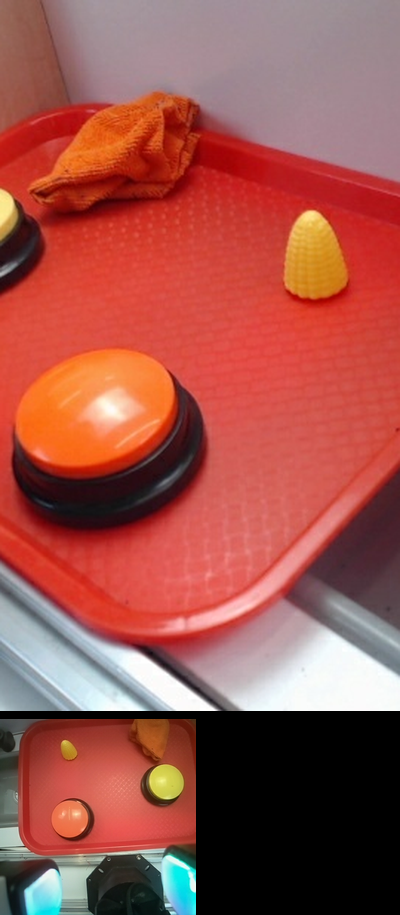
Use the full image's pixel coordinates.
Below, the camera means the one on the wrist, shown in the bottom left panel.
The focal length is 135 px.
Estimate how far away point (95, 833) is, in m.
0.285
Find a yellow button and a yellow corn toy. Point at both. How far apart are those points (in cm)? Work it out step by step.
Yellow button: pixel (165, 783), depth ≈ 25.4 cm
Yellow corn toy: pixel (68, 750), depth ≈ 27.5 cm
Offset across the image ≈ 20.6 cm
Depth offset = 27.5 − 25.4 = 2.1 cm
Distance = √(offset across the image² + depth offset²) = √(20.6² + 2.1²) = 20.7 cm
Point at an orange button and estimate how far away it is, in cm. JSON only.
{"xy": [71, 818], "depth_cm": 24.9}
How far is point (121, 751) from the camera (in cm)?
29.6
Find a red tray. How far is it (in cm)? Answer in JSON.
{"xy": [111, 841], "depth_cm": 28.5}
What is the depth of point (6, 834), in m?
0.285
